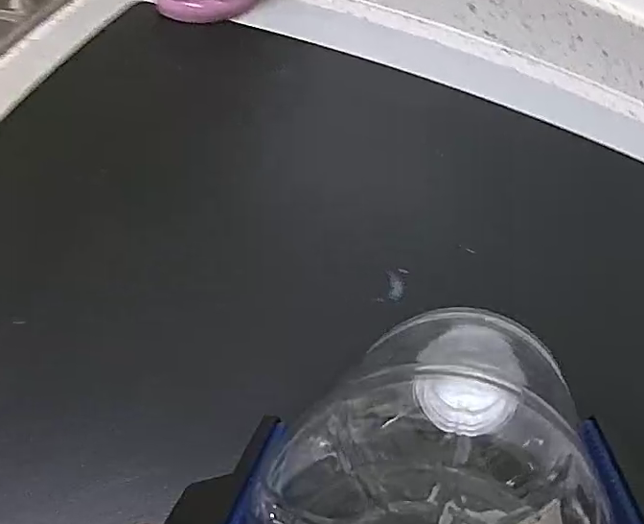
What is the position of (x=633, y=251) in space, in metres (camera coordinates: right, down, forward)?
(0.169, -0.007, 0.290)

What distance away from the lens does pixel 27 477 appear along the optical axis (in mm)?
198

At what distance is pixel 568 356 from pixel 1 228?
281 mm

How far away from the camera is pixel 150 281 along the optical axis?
0.256 meters

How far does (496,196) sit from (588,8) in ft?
0.554

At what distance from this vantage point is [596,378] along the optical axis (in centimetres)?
24.0

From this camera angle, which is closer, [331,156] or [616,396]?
[616,396]

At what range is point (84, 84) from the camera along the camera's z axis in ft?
1.104

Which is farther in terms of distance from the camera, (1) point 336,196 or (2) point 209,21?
(2) point 209,21

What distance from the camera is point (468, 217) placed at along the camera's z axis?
0.293m

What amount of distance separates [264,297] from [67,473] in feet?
0.368

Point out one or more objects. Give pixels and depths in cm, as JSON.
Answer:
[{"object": "black mat", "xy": [48, 238], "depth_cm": 26.5}]

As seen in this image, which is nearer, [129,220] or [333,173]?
[129,220]

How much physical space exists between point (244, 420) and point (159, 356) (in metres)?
0.045

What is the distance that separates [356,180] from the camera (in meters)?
0.302

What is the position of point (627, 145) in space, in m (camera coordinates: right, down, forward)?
(0.198, -0.079, 0.345)

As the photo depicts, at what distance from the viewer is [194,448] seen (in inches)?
8.37

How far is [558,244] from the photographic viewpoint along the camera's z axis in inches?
11.30
